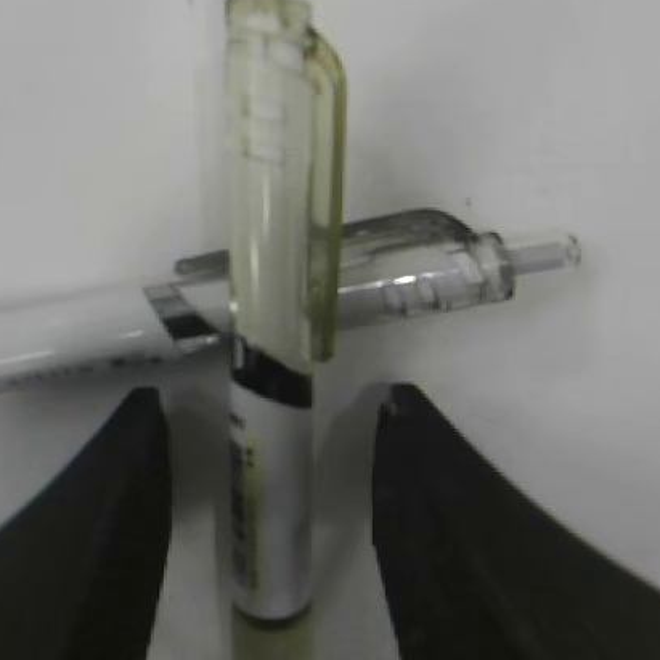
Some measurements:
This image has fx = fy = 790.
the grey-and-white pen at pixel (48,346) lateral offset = Left by 3.1 cm.
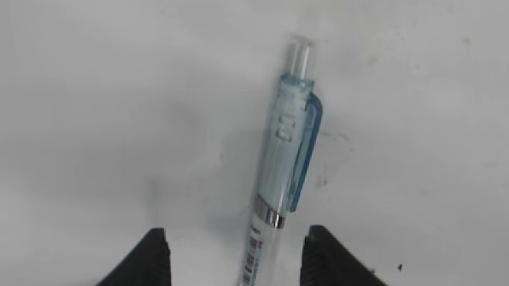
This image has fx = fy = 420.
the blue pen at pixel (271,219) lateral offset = Right by 1.4 cm.
